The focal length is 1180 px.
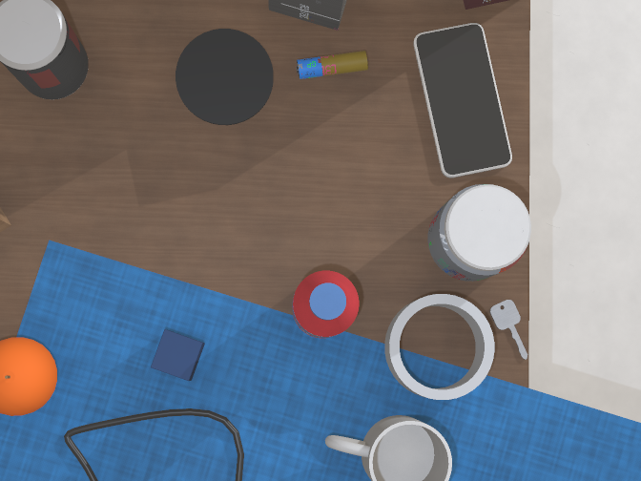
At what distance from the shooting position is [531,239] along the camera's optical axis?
1783mm

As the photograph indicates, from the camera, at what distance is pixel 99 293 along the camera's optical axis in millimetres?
1088

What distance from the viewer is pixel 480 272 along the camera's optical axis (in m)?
1.013

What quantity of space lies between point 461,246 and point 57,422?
1.308 feet

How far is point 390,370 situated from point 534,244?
0.750 meters

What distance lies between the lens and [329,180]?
1106 millimetres

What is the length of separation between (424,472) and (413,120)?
0.327 metres

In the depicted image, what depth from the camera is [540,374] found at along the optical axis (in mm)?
1764

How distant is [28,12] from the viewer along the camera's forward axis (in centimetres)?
98.8

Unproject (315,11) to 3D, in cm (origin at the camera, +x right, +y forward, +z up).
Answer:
(-0.5, 108.2, 20.9)

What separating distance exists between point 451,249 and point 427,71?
7.87 inches

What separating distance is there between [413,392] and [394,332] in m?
0.067

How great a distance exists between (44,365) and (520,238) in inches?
16.72

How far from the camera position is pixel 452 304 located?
1.050 m

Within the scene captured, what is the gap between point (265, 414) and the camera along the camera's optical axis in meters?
1.082

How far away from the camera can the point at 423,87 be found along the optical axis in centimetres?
111.1

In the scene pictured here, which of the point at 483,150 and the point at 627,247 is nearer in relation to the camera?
the point at 483,150

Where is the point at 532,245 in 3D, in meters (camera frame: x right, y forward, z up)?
(0.321, 1.782, -0.008)

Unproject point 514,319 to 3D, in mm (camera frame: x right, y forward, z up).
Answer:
(180, 1096, -73)
